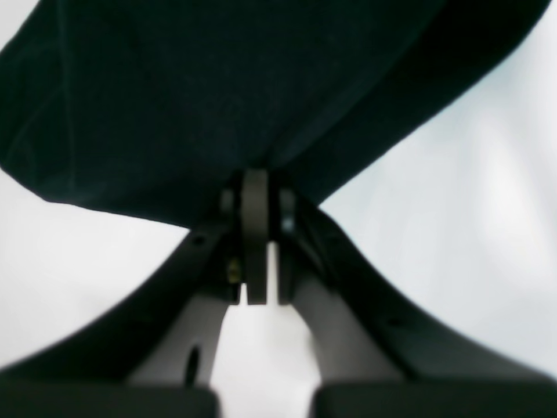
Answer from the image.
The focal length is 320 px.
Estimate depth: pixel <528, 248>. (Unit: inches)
Around 4.9 in.
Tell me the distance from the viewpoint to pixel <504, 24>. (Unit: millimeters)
It's roughly 135 mm from the lens.
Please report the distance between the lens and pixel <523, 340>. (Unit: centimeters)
Pixel <523, 340> sits about 12.0 cm away.
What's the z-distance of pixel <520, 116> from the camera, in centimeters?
13.3 cm from the camera.
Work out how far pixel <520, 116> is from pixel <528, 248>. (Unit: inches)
About 2.1 in apart.
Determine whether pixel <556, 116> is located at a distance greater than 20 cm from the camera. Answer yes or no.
No.
